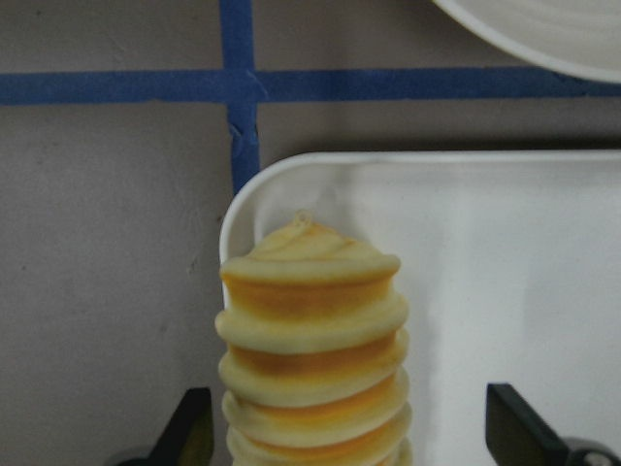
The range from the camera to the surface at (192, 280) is 6.8 inches.
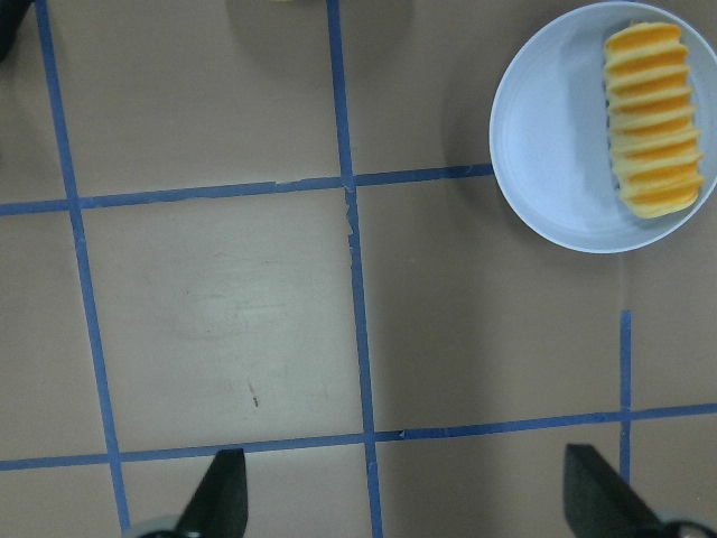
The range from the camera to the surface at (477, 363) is 18.8 inches.
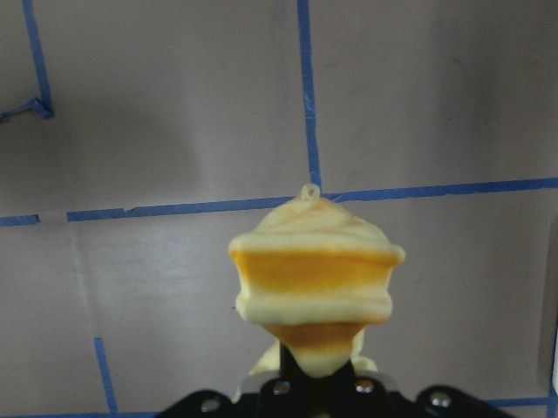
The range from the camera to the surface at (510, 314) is 16.1 inches.
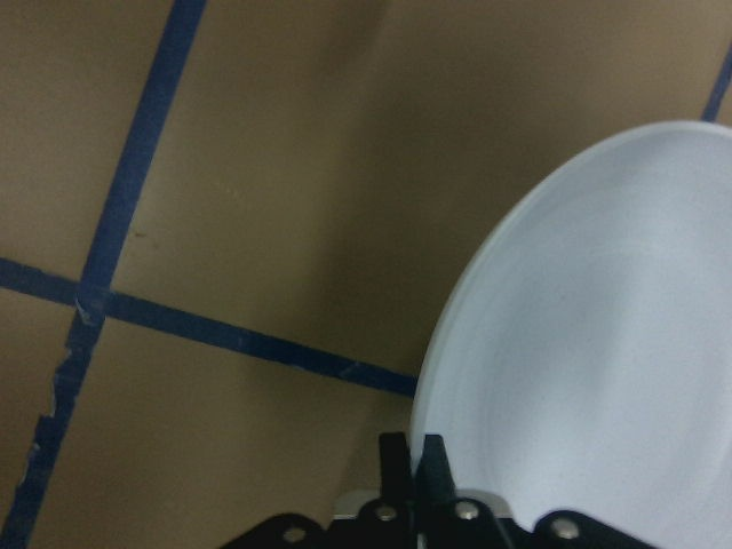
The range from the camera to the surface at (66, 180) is 6.6 inches.
